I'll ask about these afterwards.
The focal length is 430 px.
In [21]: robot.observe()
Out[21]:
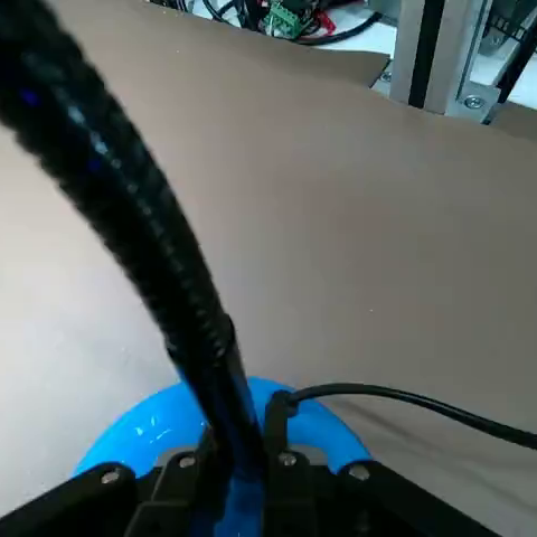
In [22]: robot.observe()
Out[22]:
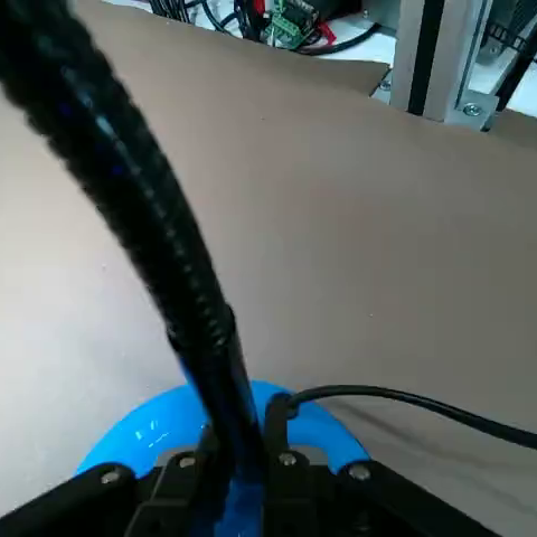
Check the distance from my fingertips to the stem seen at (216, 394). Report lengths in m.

0.074 meters from the fingertips.

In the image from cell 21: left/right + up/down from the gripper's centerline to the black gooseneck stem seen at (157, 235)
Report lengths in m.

Translate 0.006 meters left and 0.070 meters up.

